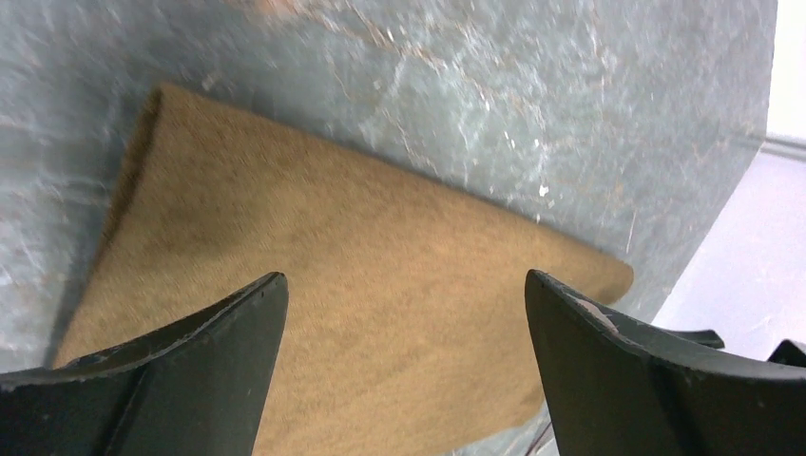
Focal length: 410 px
The lateral correction needed for the cloth seen at (247,199) is to the left.
In the gripper's forward direction, the gap from the tips to the cloth seen at (247,199) measures 1.4 inches.
